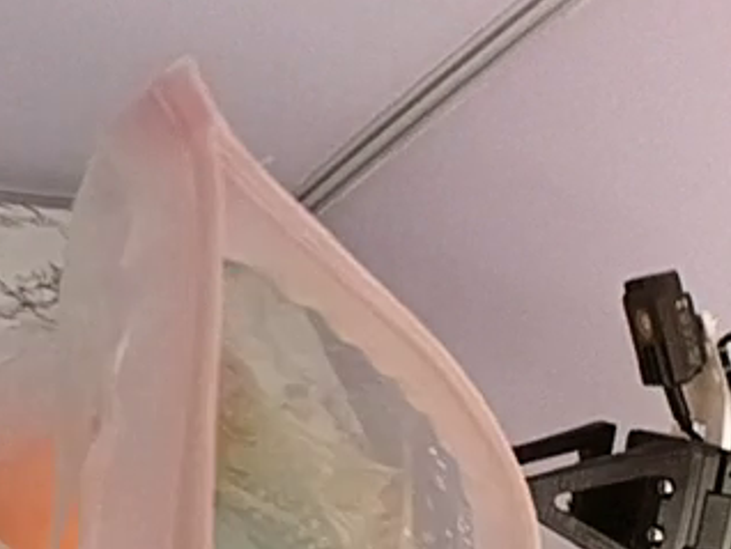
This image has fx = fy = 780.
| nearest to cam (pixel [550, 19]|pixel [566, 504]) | pixel [566, 504] |
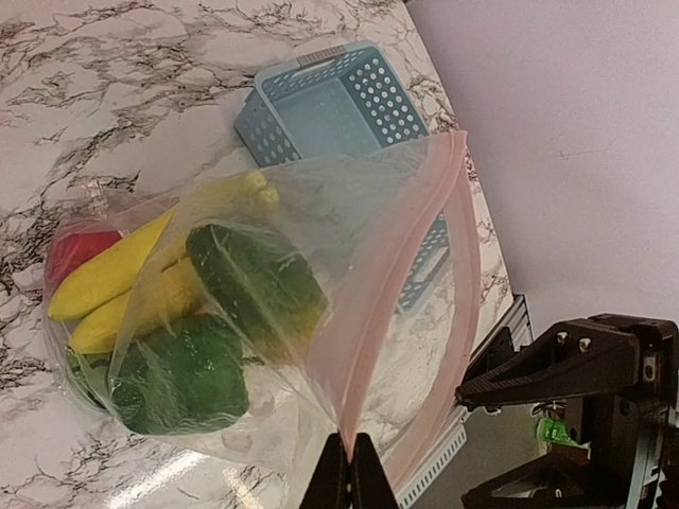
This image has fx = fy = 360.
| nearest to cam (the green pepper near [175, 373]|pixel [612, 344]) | pixel [612, 344] |
